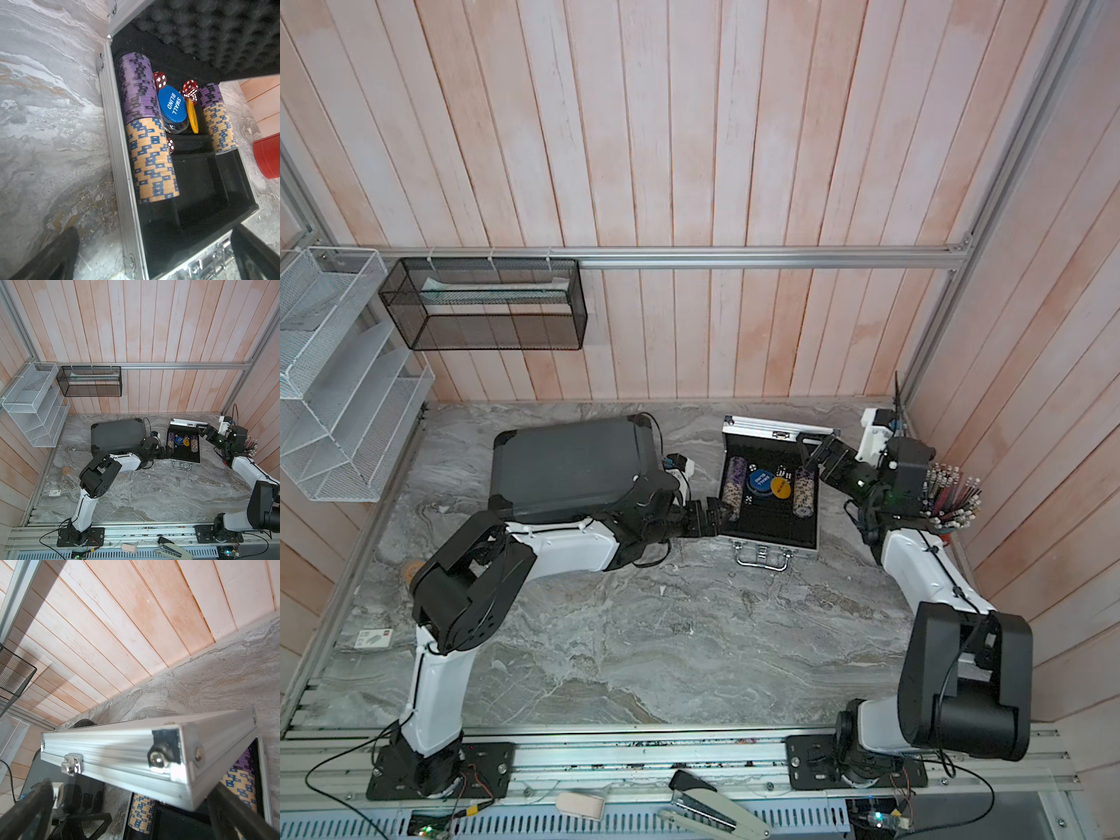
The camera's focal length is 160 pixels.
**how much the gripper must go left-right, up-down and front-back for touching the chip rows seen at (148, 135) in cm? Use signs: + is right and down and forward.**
[-0.6, -3.4, 5.8]

